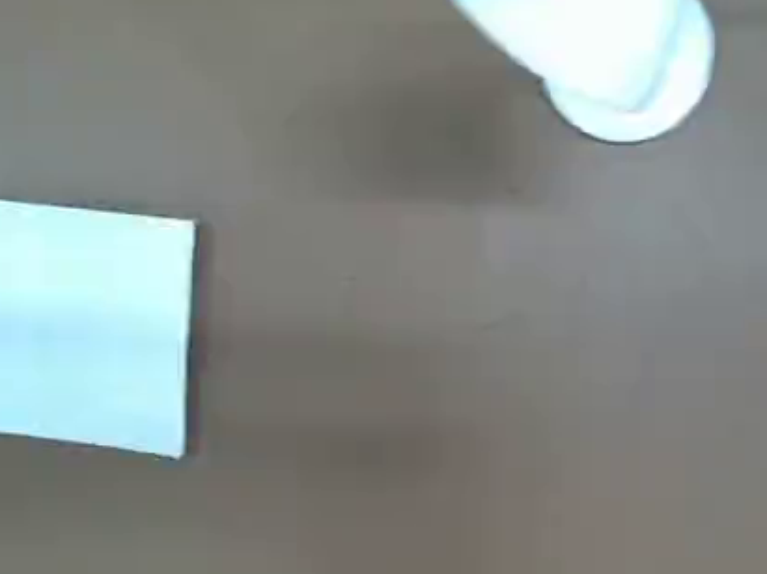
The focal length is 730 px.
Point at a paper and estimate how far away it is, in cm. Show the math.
Position in the image: (34, 319)
Endpoints: (19, 433), (44, 205)
Apparent size = √((44 - 19)² + (433 - 205)²) = 229 px
Physical size ≈ 20.9 cm
Distance from the camera = focal length × physical size / apparent size = 730 × 20.9 / 229 = 66.6 cm
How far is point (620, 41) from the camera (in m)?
0.303
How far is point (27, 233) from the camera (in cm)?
63.6
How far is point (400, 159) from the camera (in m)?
0.618
